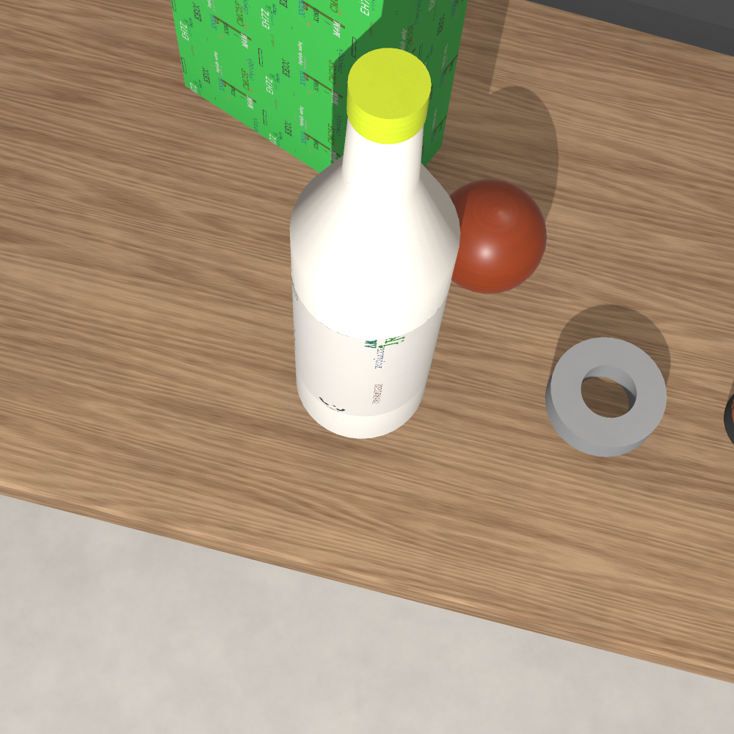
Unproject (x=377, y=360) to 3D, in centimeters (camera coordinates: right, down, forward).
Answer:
(0.5, -0.3, 60.0)

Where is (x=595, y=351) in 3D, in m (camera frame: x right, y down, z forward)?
(0.132, -0.009, 0.719)

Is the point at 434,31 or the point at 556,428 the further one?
the point at 556,428

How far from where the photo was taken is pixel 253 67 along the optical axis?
0.72 metres

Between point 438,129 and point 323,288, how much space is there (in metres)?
0.25

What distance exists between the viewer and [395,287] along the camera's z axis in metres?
0.53

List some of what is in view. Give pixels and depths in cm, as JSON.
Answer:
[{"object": "bottle", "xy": [372, 258], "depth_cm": 52.1}, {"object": "ball", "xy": [497, 236], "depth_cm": 69.3}]

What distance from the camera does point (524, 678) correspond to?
1.35 m

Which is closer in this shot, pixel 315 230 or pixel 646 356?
pixel 315 230

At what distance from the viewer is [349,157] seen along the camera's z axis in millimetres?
482

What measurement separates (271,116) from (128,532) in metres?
0.75

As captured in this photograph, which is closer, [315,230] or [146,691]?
[315,230]

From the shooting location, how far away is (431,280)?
0.54m

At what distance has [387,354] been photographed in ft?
1.95

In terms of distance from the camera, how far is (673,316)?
750 millimetres

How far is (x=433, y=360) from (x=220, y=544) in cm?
16.3

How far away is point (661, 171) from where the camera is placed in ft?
2.58

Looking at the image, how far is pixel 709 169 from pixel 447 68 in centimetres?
20.0
